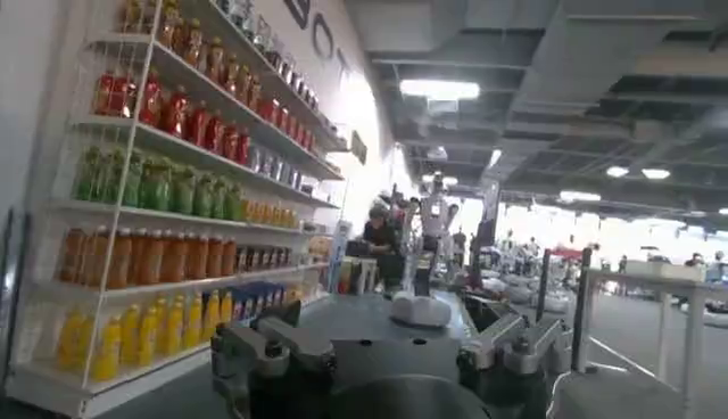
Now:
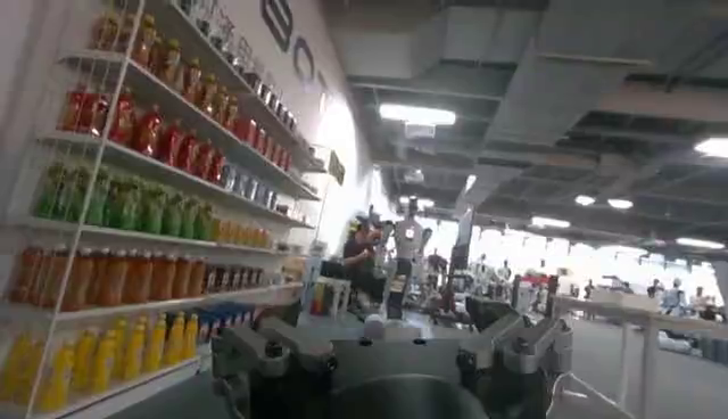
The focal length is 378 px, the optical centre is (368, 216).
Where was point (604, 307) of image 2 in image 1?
[641, 282]
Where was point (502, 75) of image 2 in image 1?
[528, 42]
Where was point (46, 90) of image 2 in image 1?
[78, 76]
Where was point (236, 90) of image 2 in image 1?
[257, 69]
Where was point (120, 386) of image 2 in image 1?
[164, 360]
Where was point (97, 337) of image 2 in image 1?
[140, 313]
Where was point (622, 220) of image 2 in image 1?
[658, 191]
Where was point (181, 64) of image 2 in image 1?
[203, 44]
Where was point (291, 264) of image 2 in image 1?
[318, 244]
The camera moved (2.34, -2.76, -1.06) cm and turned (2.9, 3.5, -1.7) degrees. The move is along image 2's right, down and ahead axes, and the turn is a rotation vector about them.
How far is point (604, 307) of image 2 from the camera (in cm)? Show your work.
In image 1: (641, 282)
Lens distortion: small
With the camera's turn undone = (641, 282) rotated by (-2.9, -3.5, 1.7) degrees = (608, 306)
Parallax in x = 608 - 604 = 4 px, too small to triangulate
Estimated depth ≈ 208.6 cm
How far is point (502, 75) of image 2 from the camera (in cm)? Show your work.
In image 1: (528, 42)
Lens distortion: small
With the camera's turn undone = (528, 42) rotated by (-2.9, -3.5, 1.7) degrees = (503, 73)
Parallax in y = 73 - 75 = -2 px, too small to triangulate
Estimated depth ≈ 553.9 cm
